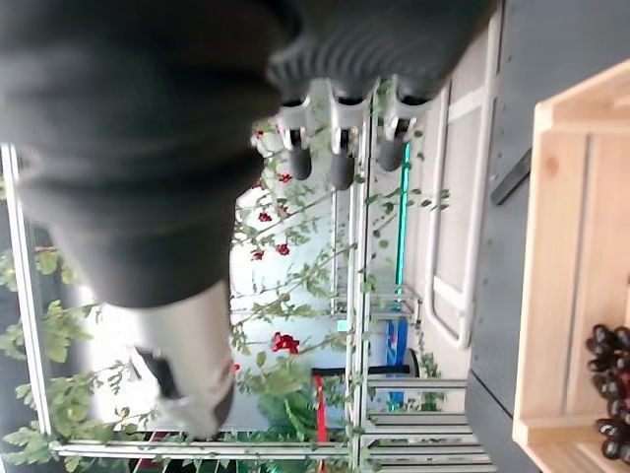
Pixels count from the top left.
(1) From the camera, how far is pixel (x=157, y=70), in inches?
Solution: approx. 1.8 in
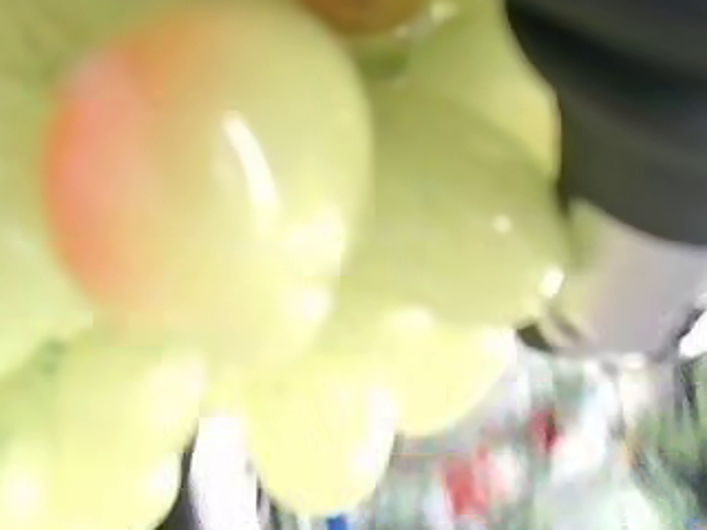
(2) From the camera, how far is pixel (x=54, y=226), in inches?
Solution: approx. 2.5 in
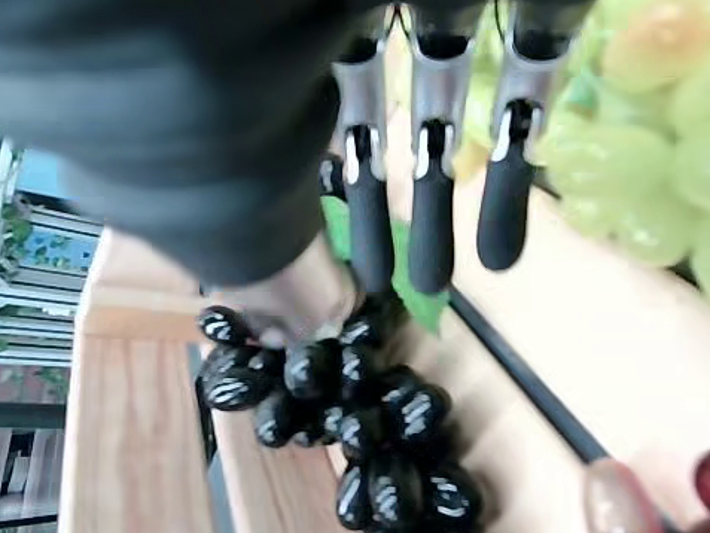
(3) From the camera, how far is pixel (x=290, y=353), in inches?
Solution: approx. 9.1 in
